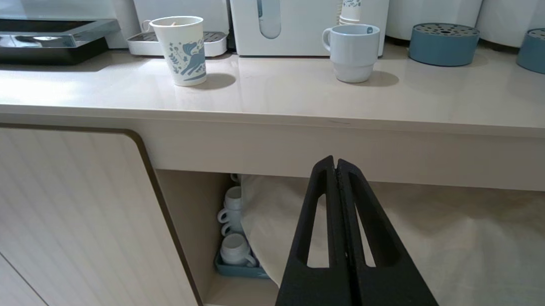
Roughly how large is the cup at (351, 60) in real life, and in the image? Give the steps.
Actual size ≈ 9.5 cm
Endpoints: (351, 24), (351, 82)
Apparent size = 82 - 24 = 58 px
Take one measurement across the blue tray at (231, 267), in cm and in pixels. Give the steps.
Actual size ≈ 12.5 cm
Endpoints: (214, 261), (261, 278)
Apparent size = √((261 - 214)² + (278 - 261)²) = 50 px
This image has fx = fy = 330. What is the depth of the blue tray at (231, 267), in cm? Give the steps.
Depth = focal length · actual size / apparent size = 330 · 12.5 / 50 = 82.5 cm
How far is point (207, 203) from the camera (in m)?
0.748
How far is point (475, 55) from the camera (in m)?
0.649
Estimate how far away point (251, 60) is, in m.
0.624
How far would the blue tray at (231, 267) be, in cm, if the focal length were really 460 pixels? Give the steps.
Depth = focal length · actual size / apparent size = 460 · 12.5 / 50 = 115.0 cm
